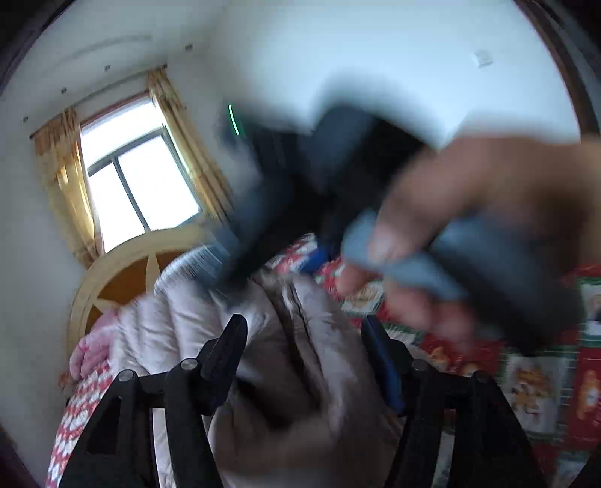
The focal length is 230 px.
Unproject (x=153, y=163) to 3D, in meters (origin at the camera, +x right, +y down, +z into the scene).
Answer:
(-1.137, -0.728, 1.426)

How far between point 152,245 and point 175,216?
0.33m

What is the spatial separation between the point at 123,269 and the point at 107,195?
1.898 feet

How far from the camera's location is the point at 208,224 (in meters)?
1.62

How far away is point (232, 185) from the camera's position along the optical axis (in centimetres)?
175.1

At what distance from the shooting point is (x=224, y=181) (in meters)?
1.60

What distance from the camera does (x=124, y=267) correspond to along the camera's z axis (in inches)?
47.13

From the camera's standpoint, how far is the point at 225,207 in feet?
5.24

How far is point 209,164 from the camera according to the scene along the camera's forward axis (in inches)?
59.86

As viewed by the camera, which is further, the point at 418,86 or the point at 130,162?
the point at 130,162

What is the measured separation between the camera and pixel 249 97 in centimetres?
143.2

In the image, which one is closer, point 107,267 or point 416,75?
point 416,75

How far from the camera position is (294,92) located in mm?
1183

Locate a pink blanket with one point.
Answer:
(90, 353)

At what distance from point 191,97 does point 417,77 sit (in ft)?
5.81

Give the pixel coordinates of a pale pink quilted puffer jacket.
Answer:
(300, 382)

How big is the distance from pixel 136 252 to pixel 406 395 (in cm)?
163.6

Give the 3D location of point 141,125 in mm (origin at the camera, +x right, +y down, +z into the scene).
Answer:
(-1272, -1053, 1304)

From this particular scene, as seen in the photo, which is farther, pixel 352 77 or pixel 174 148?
pixel 174 148
